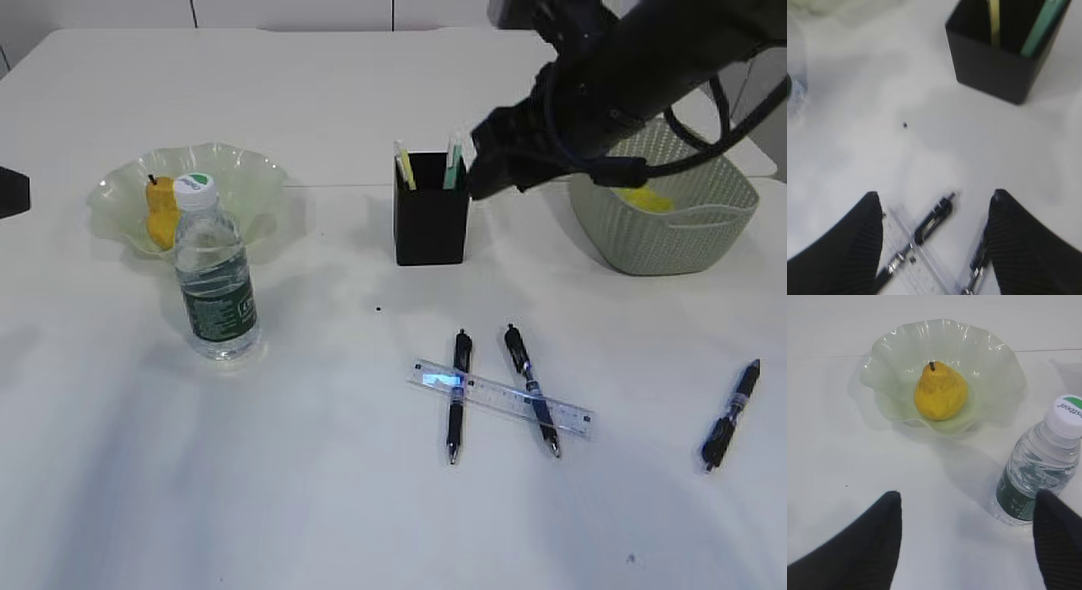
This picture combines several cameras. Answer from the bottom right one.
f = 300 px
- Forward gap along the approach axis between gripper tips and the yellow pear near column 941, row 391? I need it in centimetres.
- Roughly 26.9 cm.
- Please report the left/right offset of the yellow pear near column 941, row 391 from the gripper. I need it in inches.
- 1.2 in left.
